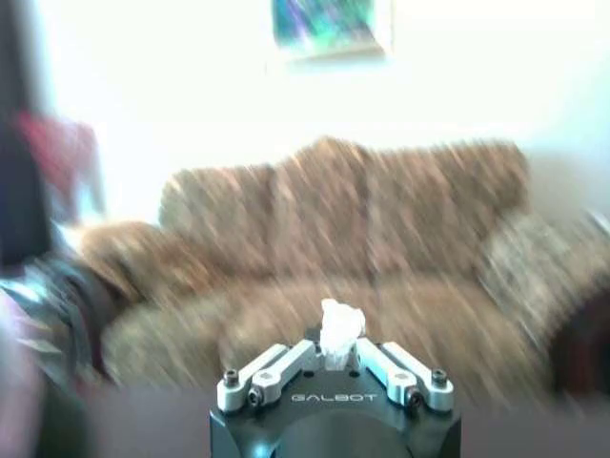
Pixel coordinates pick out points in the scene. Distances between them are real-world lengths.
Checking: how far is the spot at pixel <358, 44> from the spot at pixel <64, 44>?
7.0 feet.

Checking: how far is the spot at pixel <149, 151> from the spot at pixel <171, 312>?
4.0 feet.

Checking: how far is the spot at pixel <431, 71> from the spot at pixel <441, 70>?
0.2 feet.

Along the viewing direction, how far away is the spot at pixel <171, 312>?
4.4 feet.

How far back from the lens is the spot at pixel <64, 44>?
7.4 feet.

